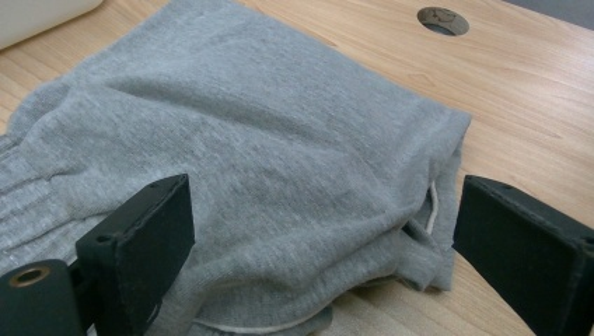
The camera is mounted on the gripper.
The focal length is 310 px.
The garment near (280,161) and the point at (168,30) are 16 cm apart.
Comparing the garment near (280,161) with the point at (168,30), the object at greater depth is the point at (168,30).
The distance between the camera and the point at (293,146) comes out to 13 cm.
From the camera, the point at (415,108) is more distant than the point at (248,148) by 6 cm.
The nearer to the camera, of the point at (172,105) and the point at (280,286), is the point at (280,286).
In camera coordinates, the point at (277,62) has a depth of 17 cm.
Measured in 3D, the distance from the point at (293,146) to the point at (248,148) is 2 cm.
Between the point at (415,108) and the point at (277,62), the distance is 8 cm.
